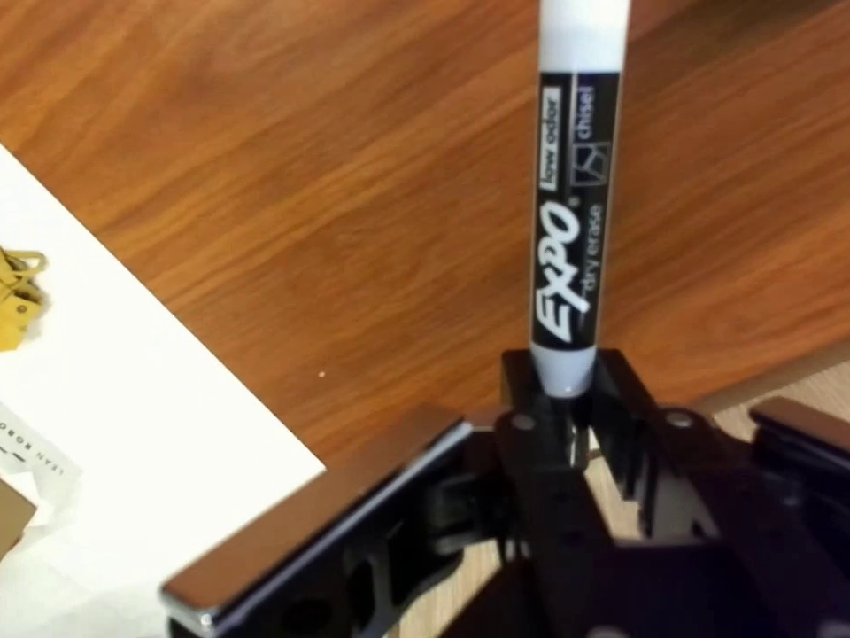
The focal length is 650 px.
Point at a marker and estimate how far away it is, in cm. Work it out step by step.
Location: (583, 36)
Edge pixels: (536, 197), (610, 199)
Span in the image = √((610 - 536)² + (199 - 197)²) = 74 px
True span ≈ 1.5 cm
Distance from the camera = focal length × true span / span in the image = 650 × 1.5 / 74 = 13.2 cm
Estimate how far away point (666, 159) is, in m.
0.228
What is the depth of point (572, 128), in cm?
12.9
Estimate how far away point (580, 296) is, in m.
0.144
